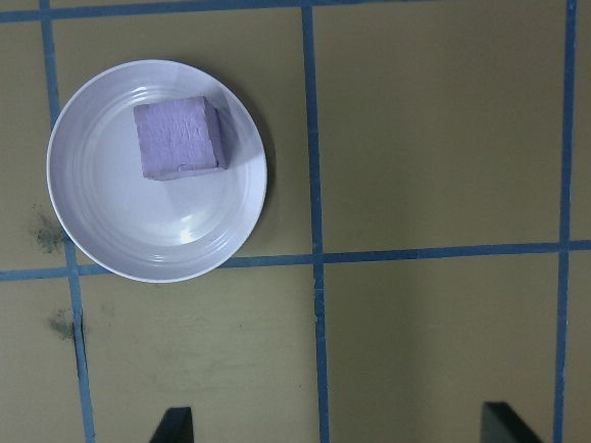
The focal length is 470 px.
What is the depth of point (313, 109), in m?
0.447
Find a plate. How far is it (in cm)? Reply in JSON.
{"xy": [149, 230], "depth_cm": 45.7}
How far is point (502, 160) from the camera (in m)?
0.453
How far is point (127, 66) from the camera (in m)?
0.416
